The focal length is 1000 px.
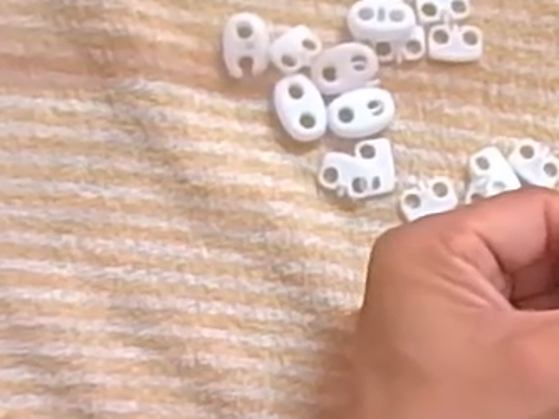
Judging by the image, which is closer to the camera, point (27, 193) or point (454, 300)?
point (454, 300)

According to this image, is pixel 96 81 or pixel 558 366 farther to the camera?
pixel 96 81

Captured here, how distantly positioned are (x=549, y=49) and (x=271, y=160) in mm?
103

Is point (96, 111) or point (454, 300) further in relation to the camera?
point (96, 111)

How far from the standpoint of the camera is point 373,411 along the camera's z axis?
0.846ft

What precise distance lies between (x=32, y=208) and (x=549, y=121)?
173 mm

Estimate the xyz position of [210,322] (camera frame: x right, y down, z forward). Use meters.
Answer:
(-0.022, 0.037, 0.330)

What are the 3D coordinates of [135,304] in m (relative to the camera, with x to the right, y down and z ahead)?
(-0.046, 0.031, 0.329)

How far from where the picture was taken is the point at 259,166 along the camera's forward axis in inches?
13.07

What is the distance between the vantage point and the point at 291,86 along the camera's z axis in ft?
1.086

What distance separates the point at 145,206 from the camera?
0.332 metres

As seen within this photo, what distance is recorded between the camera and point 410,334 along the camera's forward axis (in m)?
0.262

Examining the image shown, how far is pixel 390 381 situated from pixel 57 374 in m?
0.118

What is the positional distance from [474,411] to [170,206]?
0.132m

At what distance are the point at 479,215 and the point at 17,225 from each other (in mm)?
150

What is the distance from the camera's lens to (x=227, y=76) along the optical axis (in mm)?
336

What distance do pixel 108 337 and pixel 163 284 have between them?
24mm

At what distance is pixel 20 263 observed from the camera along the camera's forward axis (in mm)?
332

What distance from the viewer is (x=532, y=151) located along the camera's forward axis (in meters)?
0.332

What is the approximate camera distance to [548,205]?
277 mm

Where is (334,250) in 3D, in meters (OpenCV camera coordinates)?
(0.018, 0.014, 0.328)
